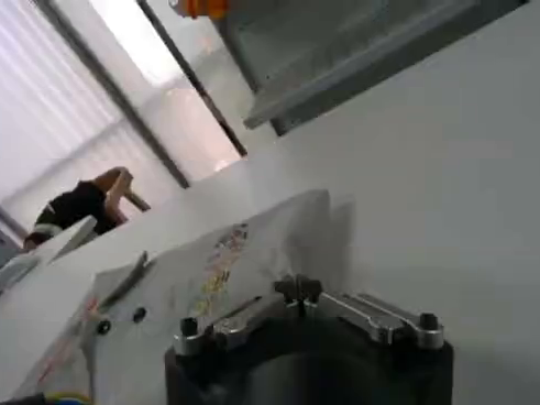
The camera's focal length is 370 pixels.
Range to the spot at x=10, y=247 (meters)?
Depth: 2.415 meters.
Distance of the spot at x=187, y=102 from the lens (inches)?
It's about 69.9 inches away.
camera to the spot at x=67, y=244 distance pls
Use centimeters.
Depth: 88.4 centimeters.
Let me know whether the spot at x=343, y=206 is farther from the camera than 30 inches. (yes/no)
No.
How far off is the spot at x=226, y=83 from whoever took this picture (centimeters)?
Approximately 167.8 centimeters.
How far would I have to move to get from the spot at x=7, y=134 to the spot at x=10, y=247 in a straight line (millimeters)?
791 millimeters or so.
